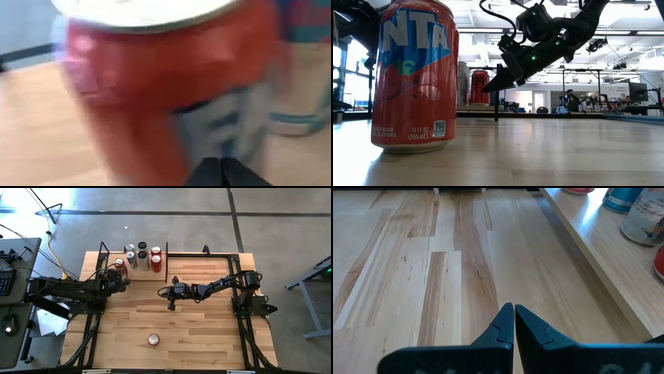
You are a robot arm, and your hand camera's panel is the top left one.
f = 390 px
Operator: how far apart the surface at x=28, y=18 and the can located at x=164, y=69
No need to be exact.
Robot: It comes to 217 centimeters.
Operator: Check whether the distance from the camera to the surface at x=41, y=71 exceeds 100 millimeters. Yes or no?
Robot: yes
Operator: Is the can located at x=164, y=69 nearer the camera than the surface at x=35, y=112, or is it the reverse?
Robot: It's the can located at x=164, y=69.
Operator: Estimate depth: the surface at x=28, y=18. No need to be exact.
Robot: Estimated at 211 centimeters.
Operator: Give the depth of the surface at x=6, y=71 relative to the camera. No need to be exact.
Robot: Looks like 29 centimeters.
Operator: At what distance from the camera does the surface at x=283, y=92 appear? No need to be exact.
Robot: Roughly 19 centimeters from the viewpoint.
